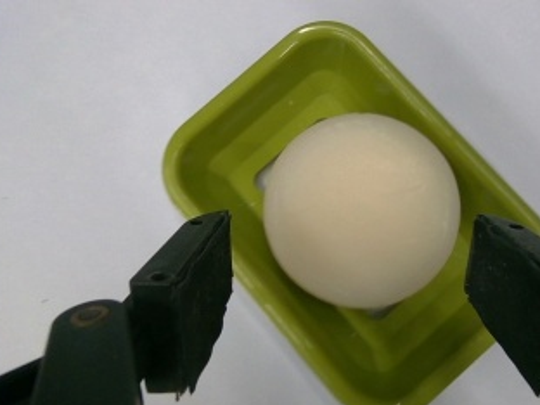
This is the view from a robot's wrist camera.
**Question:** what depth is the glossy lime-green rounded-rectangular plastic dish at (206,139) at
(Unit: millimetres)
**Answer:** It's 142 millimetres away.

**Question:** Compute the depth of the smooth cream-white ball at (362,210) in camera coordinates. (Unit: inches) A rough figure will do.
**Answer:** It's roughly 5 inches from the lens.

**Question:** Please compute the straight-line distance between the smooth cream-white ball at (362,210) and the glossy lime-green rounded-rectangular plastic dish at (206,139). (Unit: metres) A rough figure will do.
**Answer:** Somewhere around 0.06 metres.

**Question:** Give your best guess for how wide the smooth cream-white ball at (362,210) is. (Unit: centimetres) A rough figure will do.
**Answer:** 6 centimetres

